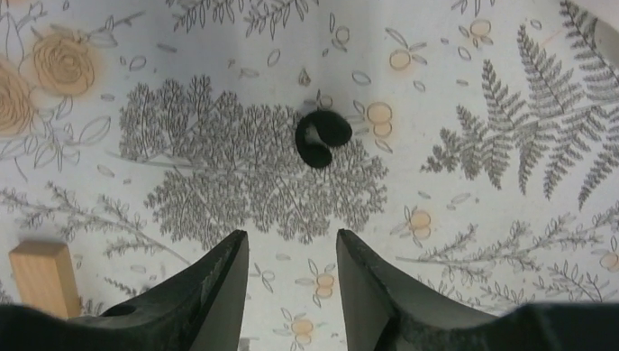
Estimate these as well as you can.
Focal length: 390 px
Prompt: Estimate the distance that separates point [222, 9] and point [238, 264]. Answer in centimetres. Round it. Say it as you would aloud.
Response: Ten centimetres

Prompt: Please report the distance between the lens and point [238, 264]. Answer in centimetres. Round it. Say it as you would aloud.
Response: Twelve centimetres

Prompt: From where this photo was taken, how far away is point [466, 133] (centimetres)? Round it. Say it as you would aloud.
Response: Eighteen centimetres

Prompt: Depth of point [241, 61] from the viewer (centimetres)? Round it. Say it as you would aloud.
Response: Seventeen centimetres

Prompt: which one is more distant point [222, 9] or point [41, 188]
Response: Point [41, 188]

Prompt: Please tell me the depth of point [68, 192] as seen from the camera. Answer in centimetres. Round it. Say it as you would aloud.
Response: Nineteen centimetres

